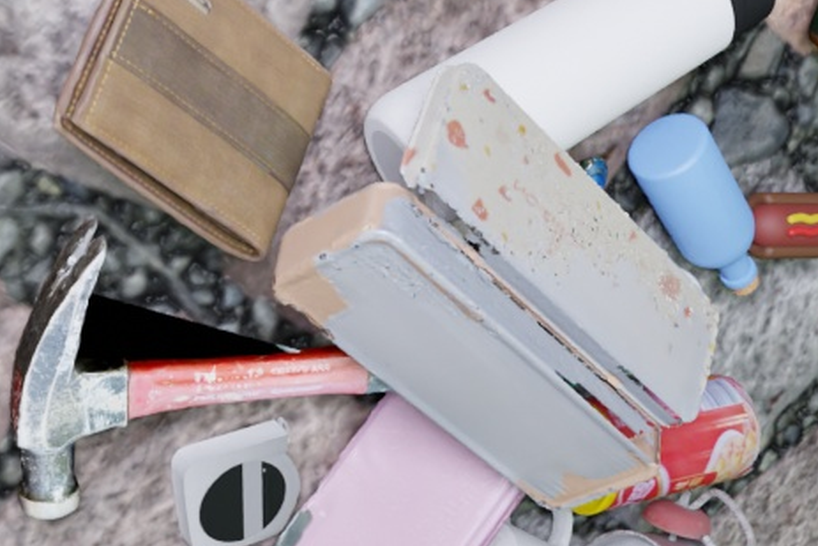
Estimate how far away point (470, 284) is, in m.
0.718
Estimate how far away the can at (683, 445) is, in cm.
97.2
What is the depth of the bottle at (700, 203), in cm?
92.9
